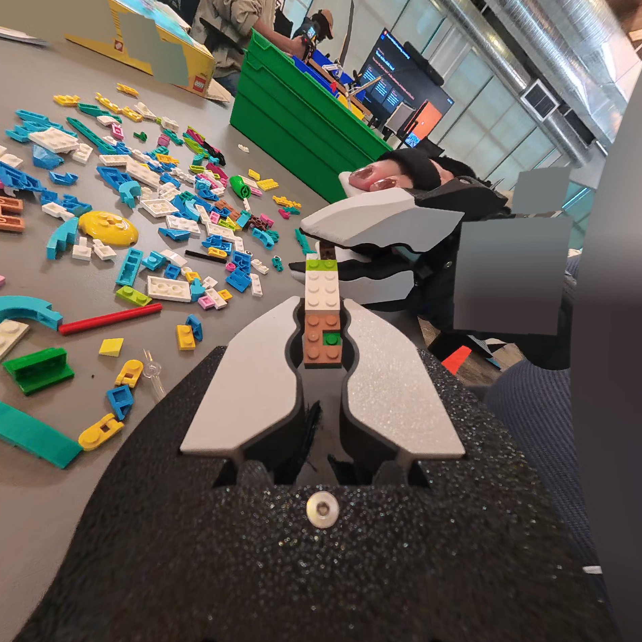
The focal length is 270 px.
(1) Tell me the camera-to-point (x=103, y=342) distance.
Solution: 13.4 cm.
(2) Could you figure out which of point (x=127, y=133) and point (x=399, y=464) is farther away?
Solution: Point (x=127, y=133).
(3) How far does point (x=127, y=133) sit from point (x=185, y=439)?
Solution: 33.9 cm.
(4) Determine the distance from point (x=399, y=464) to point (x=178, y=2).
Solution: 547.6 cm.
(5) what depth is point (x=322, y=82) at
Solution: 148.4 cm.
